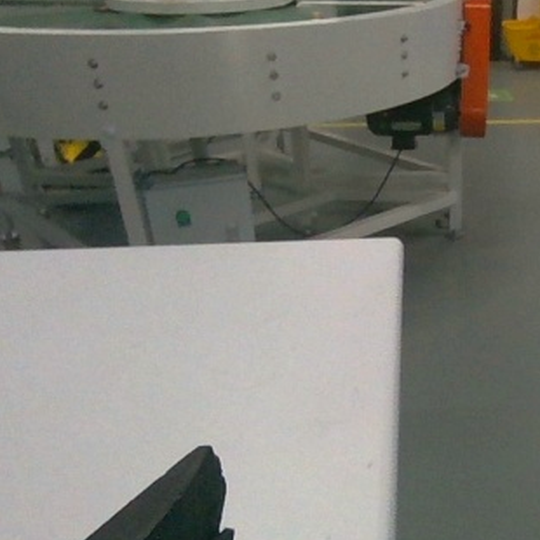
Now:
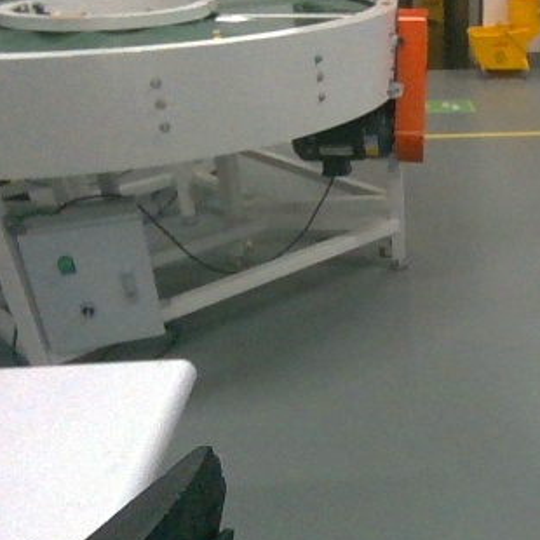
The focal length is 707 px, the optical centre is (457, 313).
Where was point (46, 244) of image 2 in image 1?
[166, 199]
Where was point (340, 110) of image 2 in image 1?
[419, 86]
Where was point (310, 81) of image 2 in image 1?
[396, 58]
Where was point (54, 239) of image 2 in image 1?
[173, 195]
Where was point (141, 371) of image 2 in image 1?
[368, 244]
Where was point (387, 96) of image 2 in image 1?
[455, 76]
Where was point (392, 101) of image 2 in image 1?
[459, 81]
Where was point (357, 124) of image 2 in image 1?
[428, 101]
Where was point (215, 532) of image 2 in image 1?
on the gripper
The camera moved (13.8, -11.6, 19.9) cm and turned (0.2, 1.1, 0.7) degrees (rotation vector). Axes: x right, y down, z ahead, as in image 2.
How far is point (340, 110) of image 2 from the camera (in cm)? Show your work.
Match in image 1: (419, 86)
Lens distortion: small
Corrected for the turn = (419, 86) rotated by (-0.2, -1.1, -0.7) degrees = (403, 89)
Shift in x = 403 - 340 = 63 px
Pixels from centre = 403 - 457 = -54 px
Depth = (focal length * move right - pixels from centre * move ahead) / shift = (707 * 13.8 - (-54) * 19.9) / 63 = (9756.6 - (-1074.6)) / 63 = 10831.2 / 63 = 171.9 cm
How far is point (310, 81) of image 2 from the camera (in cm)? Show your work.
Match in image 1: (396, 58)
Lens distortion: small
Corrected for the turn = (396, 58) rotated by (-0.2, -1.1, -0.7) degrees = (379, 61)
Shift in x = 379 - 310 = 69 px
Pixels from centre = 379 - 457 = -78 px
Depth = (focal length * move right - pixels from centre * move ahead) / shift = (707 * 13.8 - (-78) * 19.9) / 69 = (9756.6 - (-1552.2)) / 69 = 11308.8 / 69 = 163.9 cm
